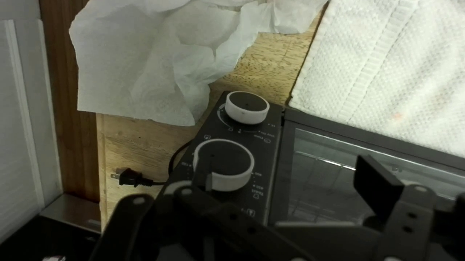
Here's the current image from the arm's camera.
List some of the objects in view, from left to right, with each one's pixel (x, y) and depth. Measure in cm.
- black power plug: [129, 176], 40.8 cm
- white paper sheet: [157, 60], 31.7 cm
- white towel: [394, 69], 28.3 cm

